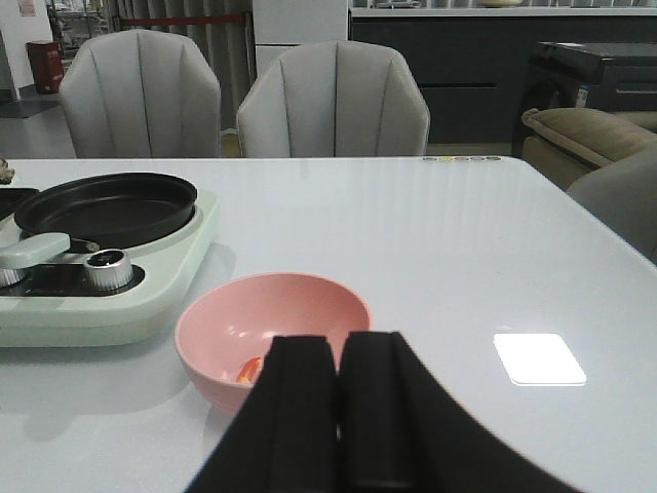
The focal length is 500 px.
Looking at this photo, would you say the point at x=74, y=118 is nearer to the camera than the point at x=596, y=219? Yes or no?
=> no
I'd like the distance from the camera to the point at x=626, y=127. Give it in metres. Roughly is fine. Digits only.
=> 1.3
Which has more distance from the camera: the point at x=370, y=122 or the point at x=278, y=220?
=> point at x=370, y=122
